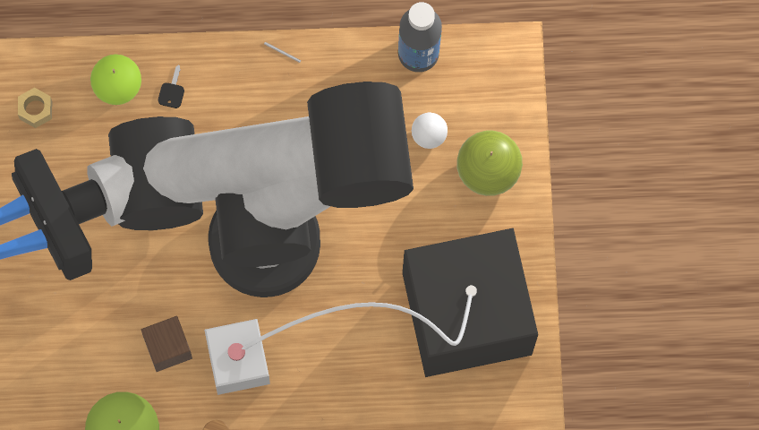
[request] Estimate depth: the nut located at (33, 97). Measure in m.
[reply] 3.31
[request] More than 4.1 m between the camera and the point at (260, 227)?
[reply] nope
[request] Say the depth of the point at (441, 5). Measure in m.
[reply] 4.06
[request] What is the Euclidean distance between the bottle located at (420, 38) and the key located at (172, 92)? Measure in m.
[reply] 0.31
